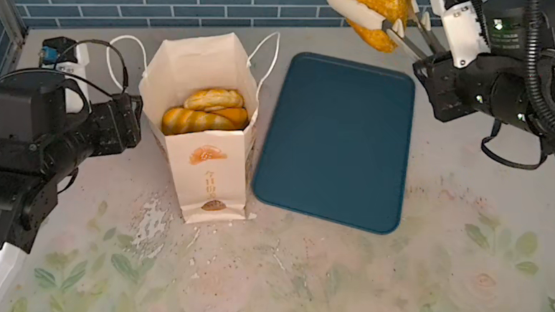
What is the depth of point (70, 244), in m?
0.916
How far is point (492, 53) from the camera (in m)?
0.463
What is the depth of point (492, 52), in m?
0.462
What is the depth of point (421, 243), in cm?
91.5
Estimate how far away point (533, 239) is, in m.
0.921
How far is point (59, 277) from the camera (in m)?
0.878
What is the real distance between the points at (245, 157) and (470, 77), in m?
0.369
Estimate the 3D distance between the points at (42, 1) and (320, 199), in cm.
78.4
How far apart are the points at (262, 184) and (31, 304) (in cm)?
43.2
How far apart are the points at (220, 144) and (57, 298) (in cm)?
38.7
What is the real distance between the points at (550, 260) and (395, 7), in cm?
54.3
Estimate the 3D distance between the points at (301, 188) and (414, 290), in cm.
25.0
